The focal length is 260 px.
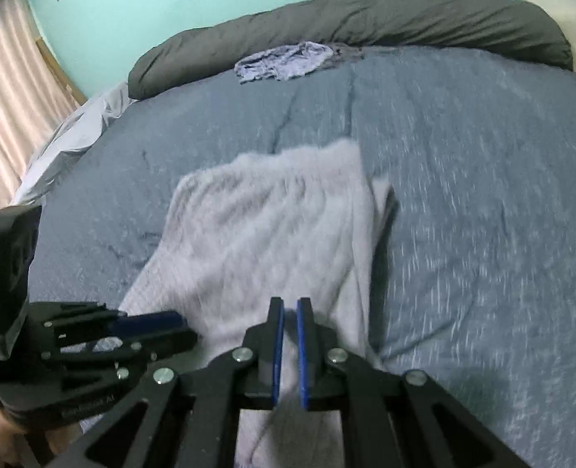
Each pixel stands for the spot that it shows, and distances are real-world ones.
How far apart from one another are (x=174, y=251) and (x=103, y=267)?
21.3 cm

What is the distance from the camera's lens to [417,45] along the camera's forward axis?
52.6 centimetres

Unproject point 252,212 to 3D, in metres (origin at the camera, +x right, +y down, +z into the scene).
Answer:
(-0.028, -0.017, 0.201)

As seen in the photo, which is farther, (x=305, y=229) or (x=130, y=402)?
(x=305, y=229)

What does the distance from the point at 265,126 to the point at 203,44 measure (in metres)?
0.695

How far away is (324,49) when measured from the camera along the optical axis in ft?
1.915

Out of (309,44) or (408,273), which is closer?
(408,273)

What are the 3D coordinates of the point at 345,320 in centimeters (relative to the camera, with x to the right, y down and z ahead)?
(3.4, 5.1, 14.1)

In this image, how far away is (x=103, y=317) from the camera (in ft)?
0.452

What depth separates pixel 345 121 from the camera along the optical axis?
0.351 meters

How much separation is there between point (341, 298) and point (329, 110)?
34.5 cm

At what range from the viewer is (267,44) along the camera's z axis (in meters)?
0.659

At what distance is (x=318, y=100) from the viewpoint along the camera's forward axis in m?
0.425

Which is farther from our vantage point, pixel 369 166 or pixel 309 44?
pixel 309 44

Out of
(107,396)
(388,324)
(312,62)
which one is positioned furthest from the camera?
(312,62)

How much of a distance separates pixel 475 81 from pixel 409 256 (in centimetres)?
48.8

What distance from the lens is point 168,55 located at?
79.1 cm

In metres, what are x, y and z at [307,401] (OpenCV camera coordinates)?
(0.005, 0.048, 0.062)

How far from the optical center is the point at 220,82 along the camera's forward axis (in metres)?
0.692

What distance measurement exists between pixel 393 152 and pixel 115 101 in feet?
4.668

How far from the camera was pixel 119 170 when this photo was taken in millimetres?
519

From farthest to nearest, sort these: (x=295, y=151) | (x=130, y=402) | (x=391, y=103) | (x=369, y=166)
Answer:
(x=391, y=103), (x=369, y=166), (x=295, y=151), (x=130, y=402)

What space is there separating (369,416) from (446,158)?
0.303 meters
